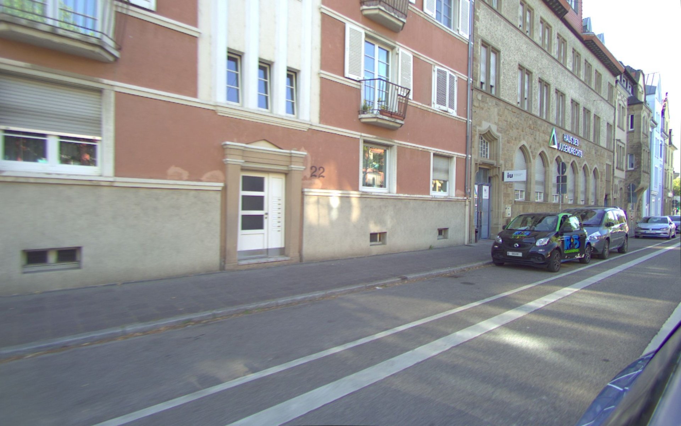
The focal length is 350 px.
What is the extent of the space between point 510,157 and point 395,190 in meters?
8.67

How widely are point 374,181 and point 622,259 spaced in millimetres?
8128

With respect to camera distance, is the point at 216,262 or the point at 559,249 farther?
the point at 559,249

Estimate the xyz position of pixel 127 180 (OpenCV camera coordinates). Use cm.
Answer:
(-387, -51, 654)

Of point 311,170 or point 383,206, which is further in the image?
point 383,206

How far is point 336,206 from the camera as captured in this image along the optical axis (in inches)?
391

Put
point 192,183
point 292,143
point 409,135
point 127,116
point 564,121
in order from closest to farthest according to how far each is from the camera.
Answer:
point 127,116 → point 192,183 → point 292,143 → point 409,135 → point 564,121

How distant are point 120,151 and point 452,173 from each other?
11.4 metres

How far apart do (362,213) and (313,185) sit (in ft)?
6.48

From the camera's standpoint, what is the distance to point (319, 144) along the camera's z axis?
9.55 meters

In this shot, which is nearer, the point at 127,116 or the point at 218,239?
the point at 127,116

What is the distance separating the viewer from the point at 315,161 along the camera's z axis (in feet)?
31.1

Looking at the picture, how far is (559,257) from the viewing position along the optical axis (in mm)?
9199

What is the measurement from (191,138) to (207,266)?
8.63 ft

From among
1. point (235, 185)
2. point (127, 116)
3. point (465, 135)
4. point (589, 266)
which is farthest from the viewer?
point (465, 135)

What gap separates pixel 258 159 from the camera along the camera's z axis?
8304 mm

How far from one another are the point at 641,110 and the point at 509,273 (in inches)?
1407

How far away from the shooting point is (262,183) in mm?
8767

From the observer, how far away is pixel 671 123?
49.1 m

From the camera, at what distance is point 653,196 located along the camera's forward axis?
40.7m

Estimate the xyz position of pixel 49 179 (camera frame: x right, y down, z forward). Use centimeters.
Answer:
(-475, -48, 584)

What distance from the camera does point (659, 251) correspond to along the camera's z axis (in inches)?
521

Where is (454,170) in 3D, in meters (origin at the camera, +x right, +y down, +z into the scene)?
(4.69, -1.45, 13.95)
